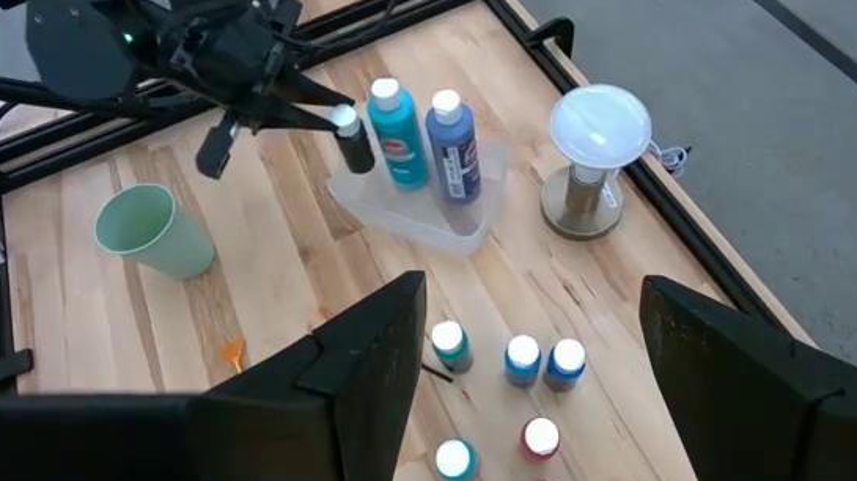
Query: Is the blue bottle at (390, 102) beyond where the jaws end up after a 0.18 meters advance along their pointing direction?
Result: Yes.
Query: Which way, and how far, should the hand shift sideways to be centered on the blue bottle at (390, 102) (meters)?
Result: Something like 0.112 meters to the left.
